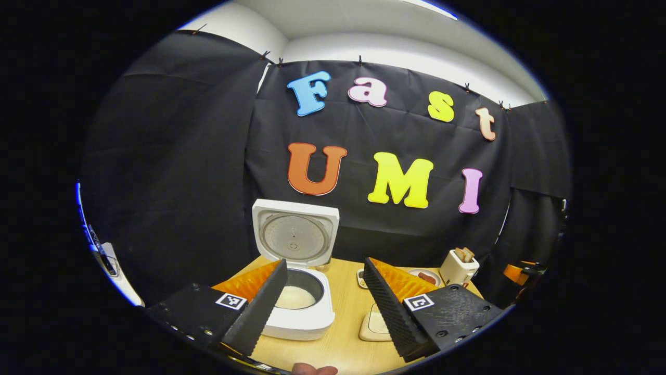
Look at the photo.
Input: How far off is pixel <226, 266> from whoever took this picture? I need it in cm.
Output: About 73.8 centimetres.
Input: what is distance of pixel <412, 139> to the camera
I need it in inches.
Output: About 29.9 inches.
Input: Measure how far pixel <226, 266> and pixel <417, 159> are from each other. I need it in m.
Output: About 1.276 metres.
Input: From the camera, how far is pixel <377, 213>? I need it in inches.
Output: About 32.7 inches.
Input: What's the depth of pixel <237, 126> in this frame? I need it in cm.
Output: About 71.9 centimetres.
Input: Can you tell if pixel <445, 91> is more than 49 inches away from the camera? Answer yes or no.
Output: No.
